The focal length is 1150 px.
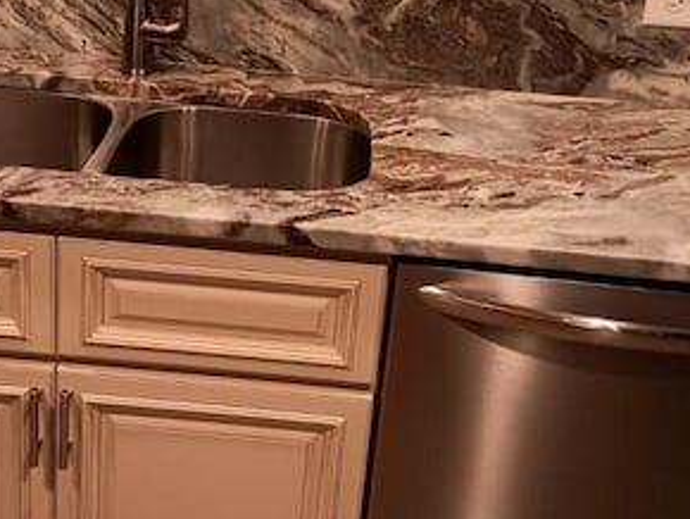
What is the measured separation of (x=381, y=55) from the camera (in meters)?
1.83

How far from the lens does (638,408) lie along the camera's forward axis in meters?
1.40

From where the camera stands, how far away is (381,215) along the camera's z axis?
1.35 m

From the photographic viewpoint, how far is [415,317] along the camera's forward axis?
53.7 inches

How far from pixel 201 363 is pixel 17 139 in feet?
1.91

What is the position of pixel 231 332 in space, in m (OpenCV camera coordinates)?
(-0.14, 0.09, 1.39)

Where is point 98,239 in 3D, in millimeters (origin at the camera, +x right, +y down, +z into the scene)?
(-289, -24, 1338)

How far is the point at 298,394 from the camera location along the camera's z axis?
142 cm

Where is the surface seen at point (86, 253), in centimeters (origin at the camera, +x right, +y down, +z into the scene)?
(-30, -1, 135)

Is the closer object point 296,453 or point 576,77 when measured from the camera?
point 296,453

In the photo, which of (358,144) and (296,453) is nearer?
(296,453)

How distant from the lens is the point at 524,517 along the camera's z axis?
1479 millimetres

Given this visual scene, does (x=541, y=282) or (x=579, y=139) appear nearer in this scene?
(x=541, y=282)

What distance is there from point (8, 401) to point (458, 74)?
2.84 ft

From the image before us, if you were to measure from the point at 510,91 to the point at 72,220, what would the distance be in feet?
2.67

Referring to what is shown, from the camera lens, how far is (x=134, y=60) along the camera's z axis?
174cm

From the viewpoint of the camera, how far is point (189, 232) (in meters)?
1.31

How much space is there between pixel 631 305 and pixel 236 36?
0.80 m

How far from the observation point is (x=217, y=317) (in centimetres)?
138

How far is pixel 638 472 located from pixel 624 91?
2.17ft

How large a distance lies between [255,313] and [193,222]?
0.48 feet
